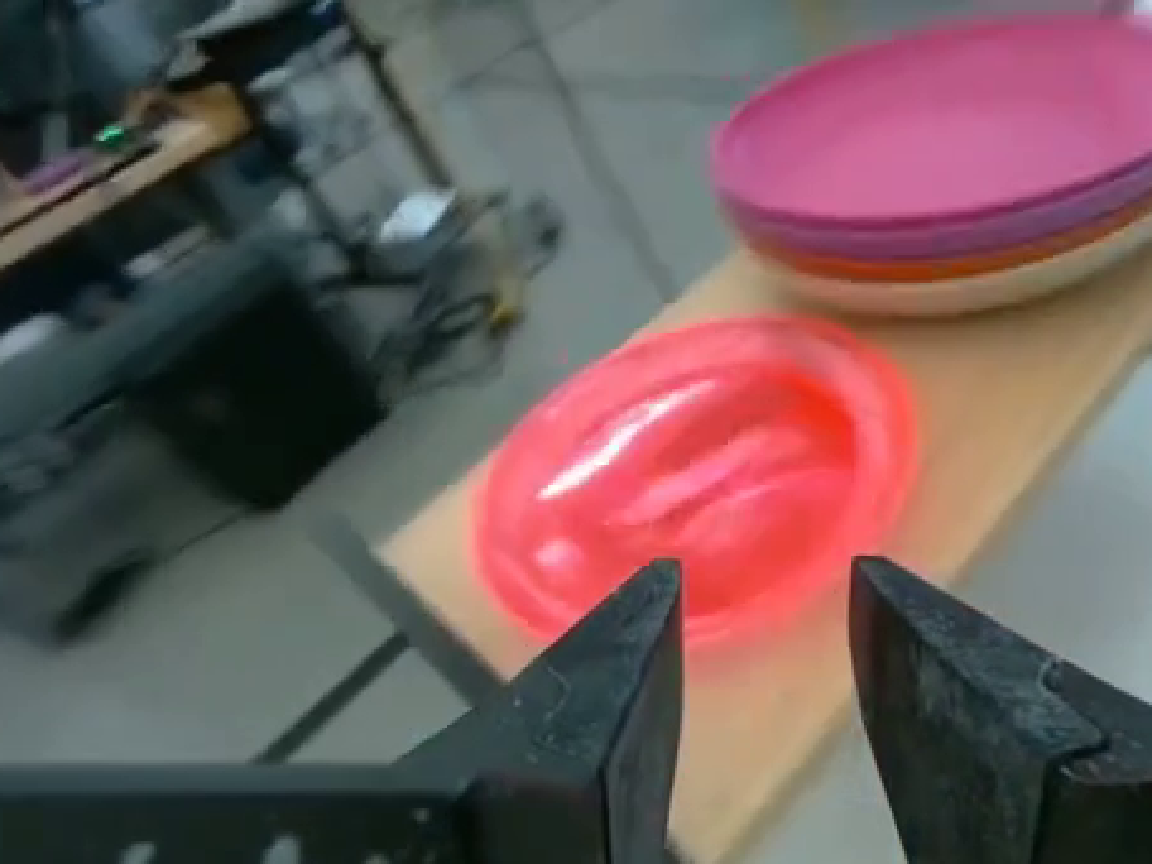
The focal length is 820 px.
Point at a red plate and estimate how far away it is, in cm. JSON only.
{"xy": [716, 453], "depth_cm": 29.9}
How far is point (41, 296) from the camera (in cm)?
225.2
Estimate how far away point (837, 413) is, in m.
0.281
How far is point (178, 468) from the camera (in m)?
2.461
